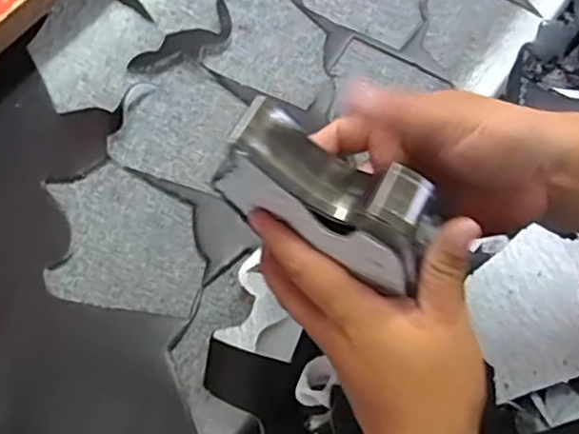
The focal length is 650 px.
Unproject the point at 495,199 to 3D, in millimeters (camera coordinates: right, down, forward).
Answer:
(108, -9, 335)

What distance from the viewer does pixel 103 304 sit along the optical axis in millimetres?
462

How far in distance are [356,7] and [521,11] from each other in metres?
0.144

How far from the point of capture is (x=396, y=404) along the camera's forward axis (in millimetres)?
300

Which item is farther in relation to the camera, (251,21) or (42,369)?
(251,21)

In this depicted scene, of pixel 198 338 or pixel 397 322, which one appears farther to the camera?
pixel 198 338

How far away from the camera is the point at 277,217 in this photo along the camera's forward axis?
33.9 cm

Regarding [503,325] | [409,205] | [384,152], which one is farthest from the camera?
[503,325]

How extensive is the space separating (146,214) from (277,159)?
0.209m

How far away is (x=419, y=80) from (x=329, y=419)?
0.940 ft

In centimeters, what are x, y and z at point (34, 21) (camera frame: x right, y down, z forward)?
(-20.0, -15.4, 52.0)

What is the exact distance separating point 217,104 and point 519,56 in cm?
25.8

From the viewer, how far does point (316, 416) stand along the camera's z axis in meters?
0.402

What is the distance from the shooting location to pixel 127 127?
525 millimetres

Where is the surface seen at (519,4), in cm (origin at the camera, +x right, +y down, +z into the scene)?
(20.2, -18.7, 56.3)

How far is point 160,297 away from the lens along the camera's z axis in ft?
1.516

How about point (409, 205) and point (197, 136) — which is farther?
point (197, 136)

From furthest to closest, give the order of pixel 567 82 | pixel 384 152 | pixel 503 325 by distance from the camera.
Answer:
pixel 567 82 → pixel 503 325 → pixel 384 152

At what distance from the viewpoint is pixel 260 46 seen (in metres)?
0.556

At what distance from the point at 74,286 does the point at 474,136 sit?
0.304 metres

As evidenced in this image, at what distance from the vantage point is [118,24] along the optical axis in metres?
0.572

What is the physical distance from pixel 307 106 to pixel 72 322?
242 millimetres

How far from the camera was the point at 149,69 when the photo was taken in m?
0.550
